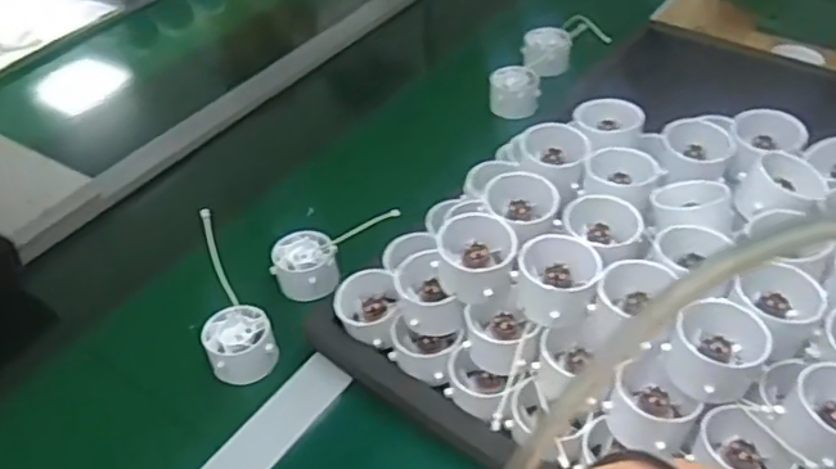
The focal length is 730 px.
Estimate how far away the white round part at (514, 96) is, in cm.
79.1
